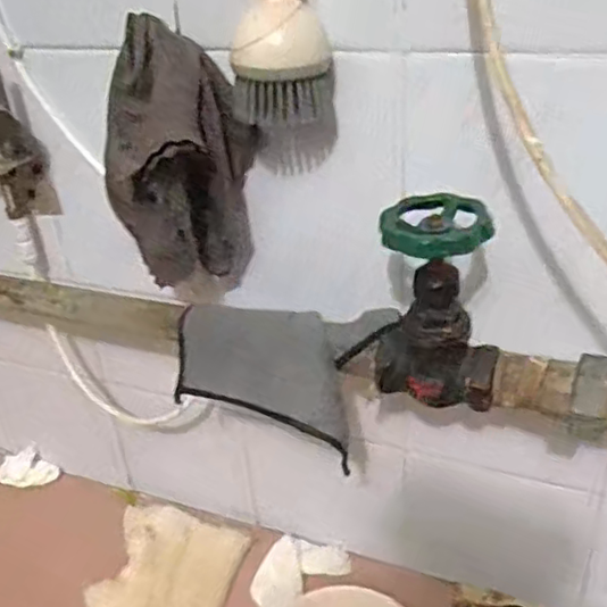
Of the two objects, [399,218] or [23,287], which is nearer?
[399,218]

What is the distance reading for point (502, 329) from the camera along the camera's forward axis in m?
0.491

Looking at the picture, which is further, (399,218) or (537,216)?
(537,216)

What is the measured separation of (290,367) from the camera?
0.479 meters

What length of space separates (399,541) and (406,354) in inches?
10.70

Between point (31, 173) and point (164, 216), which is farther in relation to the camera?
point (31, 173)

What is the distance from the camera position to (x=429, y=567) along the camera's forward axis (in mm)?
643

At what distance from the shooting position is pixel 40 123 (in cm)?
56.2

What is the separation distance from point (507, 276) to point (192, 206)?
21.3cm

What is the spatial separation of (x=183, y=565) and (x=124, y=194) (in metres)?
0.380

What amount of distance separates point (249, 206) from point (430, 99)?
6.15 inches

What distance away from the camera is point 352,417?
1.980ft

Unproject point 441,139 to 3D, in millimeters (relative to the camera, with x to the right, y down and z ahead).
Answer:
(85, -101, 450)

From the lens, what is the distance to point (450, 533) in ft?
2.019

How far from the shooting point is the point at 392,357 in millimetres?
448

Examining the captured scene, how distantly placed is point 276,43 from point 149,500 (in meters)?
0.525

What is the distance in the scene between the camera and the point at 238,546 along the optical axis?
70.0 centimetres

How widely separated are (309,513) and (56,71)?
44.1 cm

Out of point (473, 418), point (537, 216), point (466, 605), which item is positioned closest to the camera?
point (537, 216)

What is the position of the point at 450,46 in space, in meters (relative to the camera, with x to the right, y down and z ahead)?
(0.085, -0.148, 0.424)

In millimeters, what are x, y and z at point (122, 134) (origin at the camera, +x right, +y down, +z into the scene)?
(-110, -102, 441)

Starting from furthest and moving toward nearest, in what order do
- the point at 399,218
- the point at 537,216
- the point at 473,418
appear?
the point at 473,418 → the point at 537,216 → the point at 399,218

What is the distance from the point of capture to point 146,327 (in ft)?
1.896
